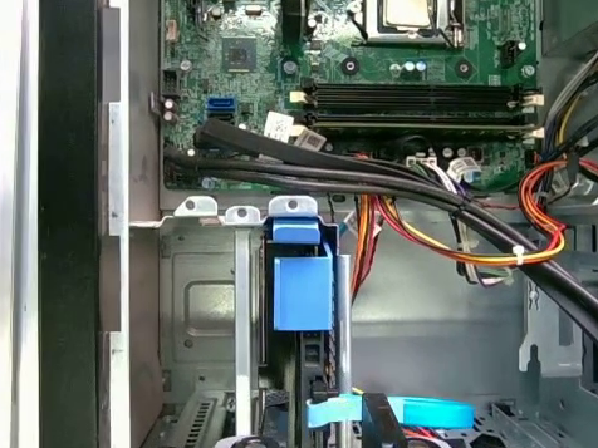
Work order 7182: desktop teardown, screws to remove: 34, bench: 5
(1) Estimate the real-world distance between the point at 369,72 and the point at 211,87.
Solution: It's about 0.103 meters.
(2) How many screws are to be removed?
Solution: 34 screws
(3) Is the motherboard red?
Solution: No, it's green.
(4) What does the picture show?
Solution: The inside of an open desktop computer case, with a green motherboard, bundled cables and a metal bay with blue plastic parts.
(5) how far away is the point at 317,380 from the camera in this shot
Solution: Close to 0.182 meters.
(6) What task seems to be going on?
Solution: Working inside an open computer
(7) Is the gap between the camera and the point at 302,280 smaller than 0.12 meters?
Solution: no
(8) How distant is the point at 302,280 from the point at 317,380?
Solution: Around 0.038 meters.
